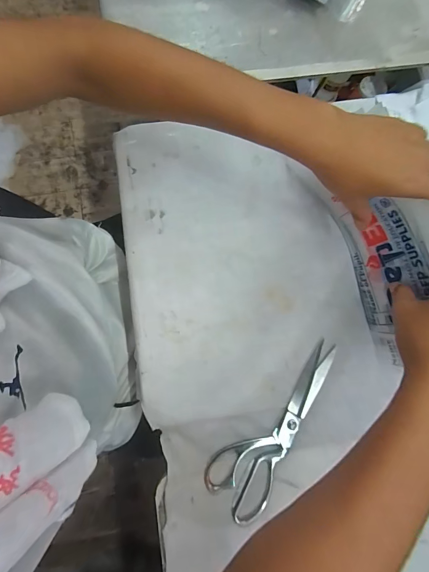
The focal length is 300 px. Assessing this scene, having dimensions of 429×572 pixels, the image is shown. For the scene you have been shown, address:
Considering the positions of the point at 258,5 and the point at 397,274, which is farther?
the point at 258,5

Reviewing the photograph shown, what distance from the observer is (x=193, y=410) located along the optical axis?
41.2cm

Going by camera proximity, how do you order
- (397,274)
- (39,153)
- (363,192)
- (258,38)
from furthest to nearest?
1. (39,153)
2. (258,38)
3. (397,274)
4. (363,192)

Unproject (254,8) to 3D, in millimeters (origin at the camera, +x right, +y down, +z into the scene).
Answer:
(66, -447, 418)

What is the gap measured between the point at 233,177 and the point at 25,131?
3.938 ft

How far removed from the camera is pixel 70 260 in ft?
1.16

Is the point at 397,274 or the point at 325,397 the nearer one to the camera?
the point at 397,274

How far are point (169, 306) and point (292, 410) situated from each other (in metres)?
0.20

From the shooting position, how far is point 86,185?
112.4 cm

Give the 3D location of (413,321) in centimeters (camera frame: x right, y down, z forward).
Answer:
(17.3, 2.5, 30.1)

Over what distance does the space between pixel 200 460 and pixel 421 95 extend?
0.59m

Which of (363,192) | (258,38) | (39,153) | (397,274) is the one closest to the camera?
(363,192)

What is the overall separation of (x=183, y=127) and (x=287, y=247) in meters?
0.23

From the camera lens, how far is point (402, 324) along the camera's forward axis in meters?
0.31

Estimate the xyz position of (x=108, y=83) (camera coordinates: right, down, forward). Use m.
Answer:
(-0.097, -0.185, 0.237)

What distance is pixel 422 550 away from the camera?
0.45 m

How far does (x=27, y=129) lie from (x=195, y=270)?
1.23m

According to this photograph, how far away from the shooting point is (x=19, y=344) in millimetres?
268

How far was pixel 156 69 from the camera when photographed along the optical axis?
0.765 feet

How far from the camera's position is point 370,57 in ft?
1.49

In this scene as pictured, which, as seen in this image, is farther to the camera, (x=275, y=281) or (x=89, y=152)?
(x=89, y=152)

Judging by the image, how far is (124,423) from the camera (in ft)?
1.67

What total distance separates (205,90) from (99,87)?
0.10 metres
